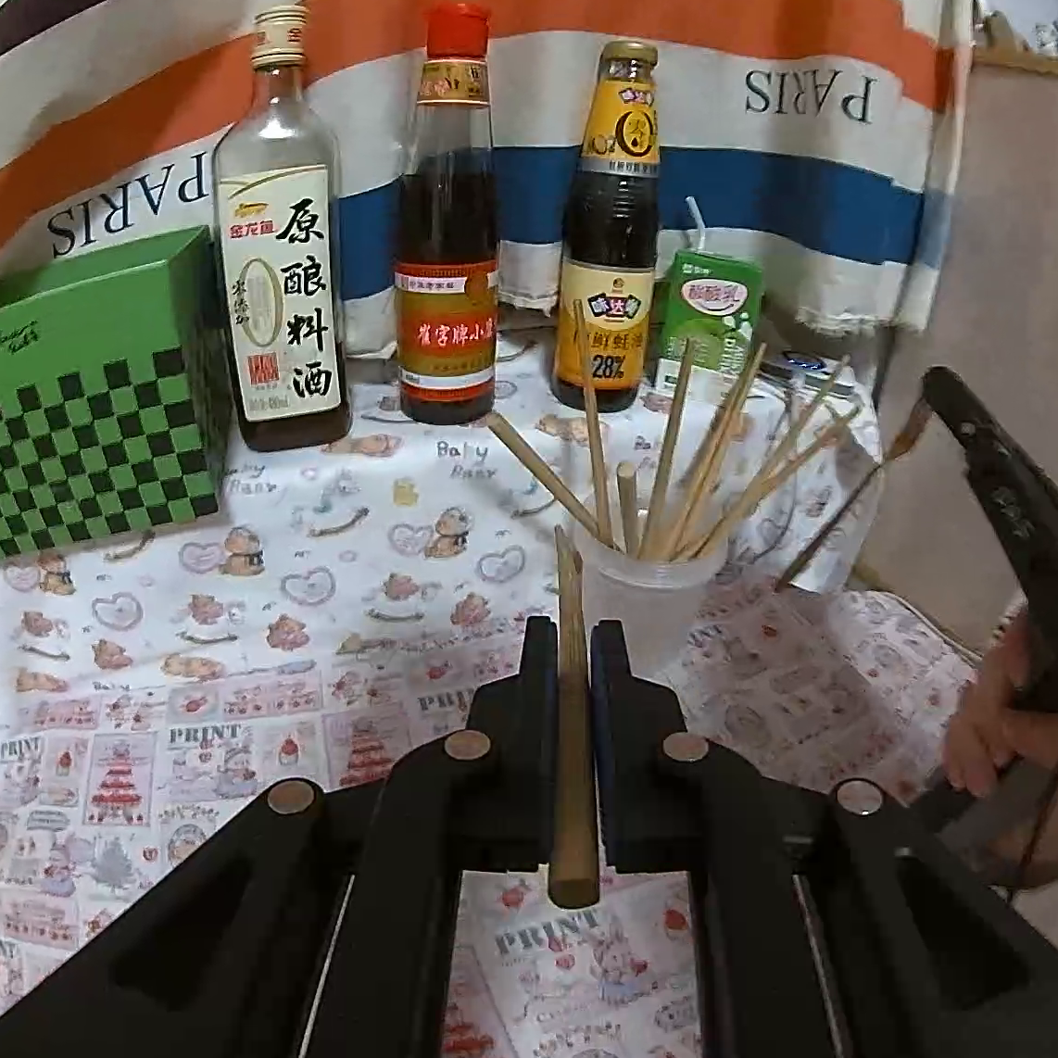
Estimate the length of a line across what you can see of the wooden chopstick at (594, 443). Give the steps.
Physical size ≈ 15.4 cm
Edges: (576, 300), (607, 545)
Size in pixels = √((607 - 576)² + (545 - 300)²) = 247 px
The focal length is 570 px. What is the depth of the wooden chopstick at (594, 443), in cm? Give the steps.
Depth = focal length · physical size / size in pixels = 570 · 15.4 / 247 = 35.5 cm
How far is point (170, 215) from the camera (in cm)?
27.1
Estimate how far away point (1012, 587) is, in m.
0.37
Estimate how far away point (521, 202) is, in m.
0.33
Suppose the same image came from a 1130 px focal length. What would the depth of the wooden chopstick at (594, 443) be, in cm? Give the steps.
Depth = focal length · physical size / size in pixels = 1130 · 15.4 / 247 = 70.5 cm
